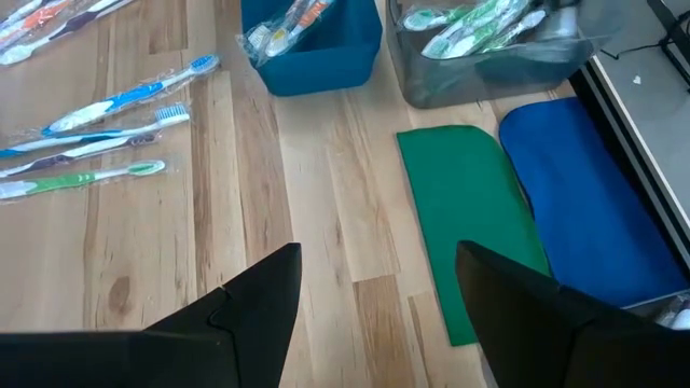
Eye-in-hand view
Query: Please report the distance between the lens and the surface at <180, 78>. I need it in cm.
Result: The camera is 37.4 cm from the surface at <180, 78>.
Query: From this vantage point, how far off is the surface at <404, 358>? I need it in cm.
Result: 27.9 cm from the camera.
Query: Depth reading at the surface at <149, 207>? I need it in cm.
Result: The surface at <149, 207> sits about 32.4 cm away.
Query: How far from the camera would you say the surface at <561, 230> is? I need it in cm.
Result: About 31.4 cm.
Query: What's the straight distance from the surface at <625, 181> over to the surface at <180, 78>? I need it in cm.
Result: ~46.3 cm
